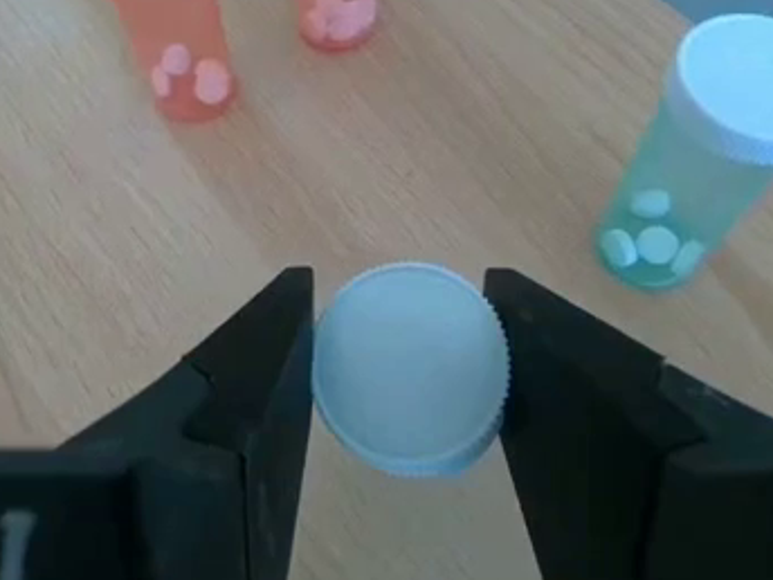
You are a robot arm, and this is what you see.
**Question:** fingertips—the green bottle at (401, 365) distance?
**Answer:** around 2.0 cm

